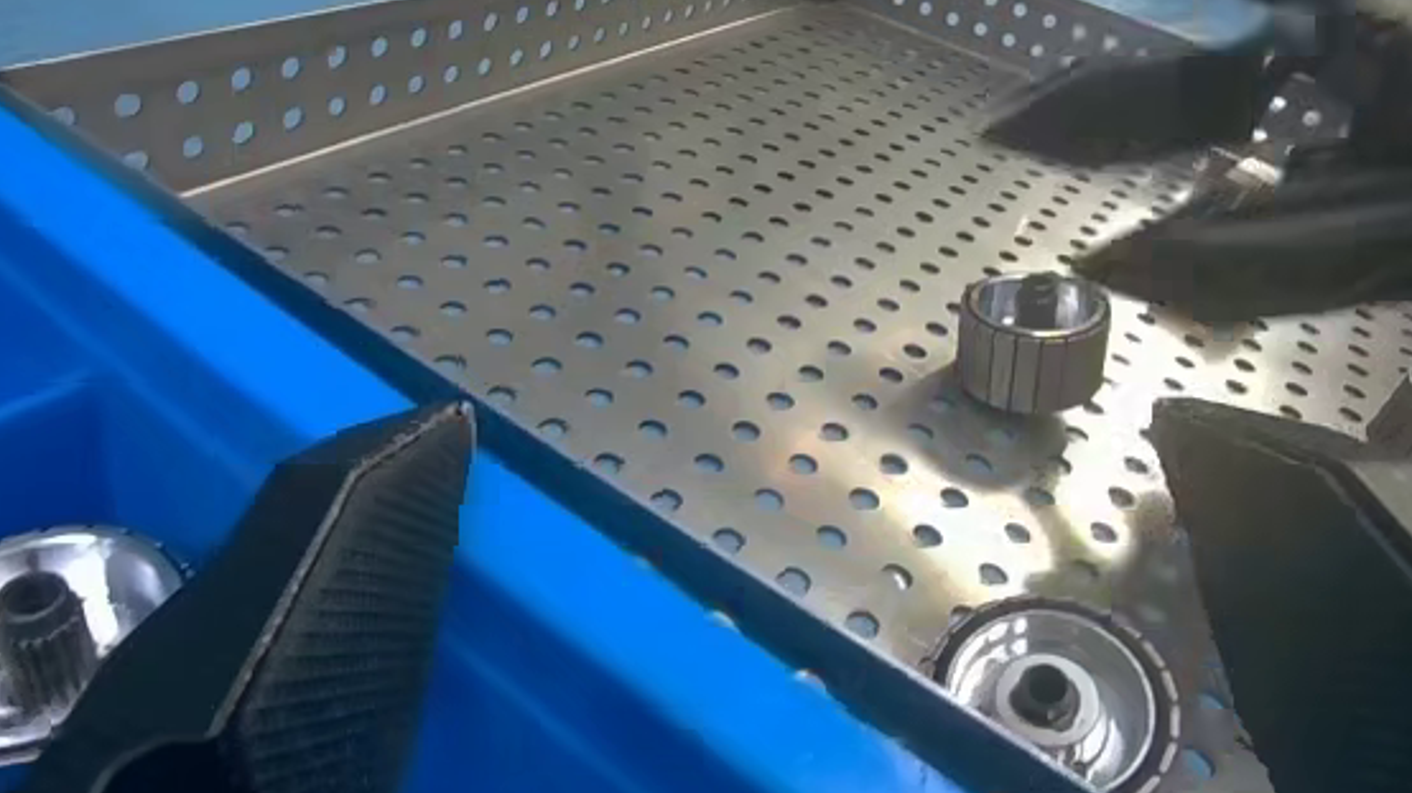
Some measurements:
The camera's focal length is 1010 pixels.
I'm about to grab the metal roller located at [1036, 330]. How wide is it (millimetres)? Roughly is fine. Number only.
34
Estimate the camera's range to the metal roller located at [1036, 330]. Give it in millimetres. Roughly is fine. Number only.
252
